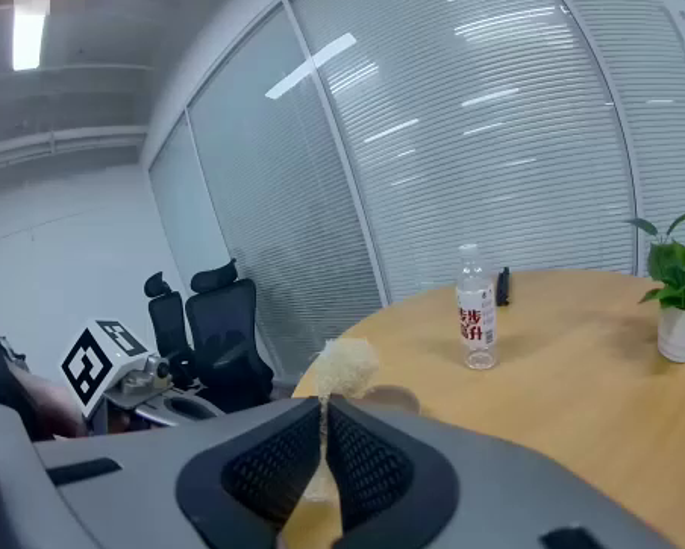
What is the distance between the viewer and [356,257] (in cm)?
109.0

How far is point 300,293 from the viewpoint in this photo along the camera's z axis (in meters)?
1.345

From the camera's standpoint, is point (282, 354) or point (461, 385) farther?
point (282, 354)

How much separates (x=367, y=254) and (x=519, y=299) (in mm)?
652

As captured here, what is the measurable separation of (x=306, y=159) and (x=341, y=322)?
873 millimetres

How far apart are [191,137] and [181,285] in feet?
4.808

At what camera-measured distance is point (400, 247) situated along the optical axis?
958mm

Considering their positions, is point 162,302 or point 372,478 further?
point 162,302

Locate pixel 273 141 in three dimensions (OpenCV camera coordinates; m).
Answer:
(-0.366, -0.726, 1.126)

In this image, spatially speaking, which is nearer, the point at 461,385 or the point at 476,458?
the point at 476,458

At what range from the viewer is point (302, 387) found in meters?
0.479

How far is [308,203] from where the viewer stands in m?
1.138

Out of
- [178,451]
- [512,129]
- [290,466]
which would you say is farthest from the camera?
[512,129]

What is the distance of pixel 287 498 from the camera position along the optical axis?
0.217 ft

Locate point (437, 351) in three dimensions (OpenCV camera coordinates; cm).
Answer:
(20.8, 16.5, 46.7)

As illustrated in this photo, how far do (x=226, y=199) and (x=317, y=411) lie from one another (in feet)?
5.392

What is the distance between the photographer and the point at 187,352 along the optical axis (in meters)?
1.412

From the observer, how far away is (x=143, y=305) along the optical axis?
70.59 inches

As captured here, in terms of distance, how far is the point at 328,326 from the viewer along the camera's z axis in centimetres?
132.0

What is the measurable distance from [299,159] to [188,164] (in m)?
1.126

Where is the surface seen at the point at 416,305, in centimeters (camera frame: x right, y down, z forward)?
(24.5, 10.2, 74.1)

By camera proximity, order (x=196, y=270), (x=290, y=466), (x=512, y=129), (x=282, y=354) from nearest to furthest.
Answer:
(x=290, y=466), (x=512, y=129), (x=282, y=354), (x=196, y=270)

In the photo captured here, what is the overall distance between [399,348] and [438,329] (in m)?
0.114
